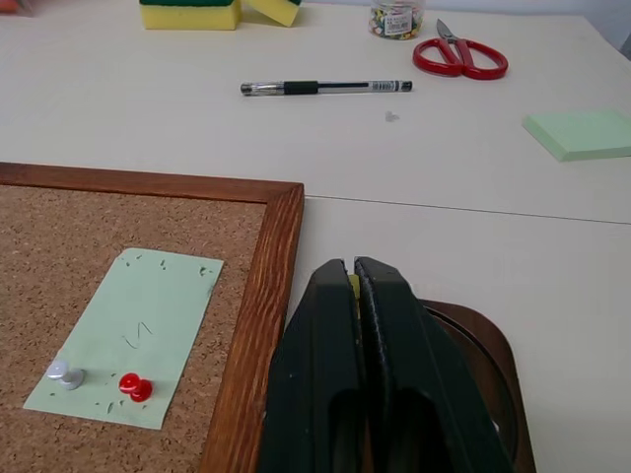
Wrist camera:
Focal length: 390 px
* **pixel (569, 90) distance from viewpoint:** 0.352 m
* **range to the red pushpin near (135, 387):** 0.136 m
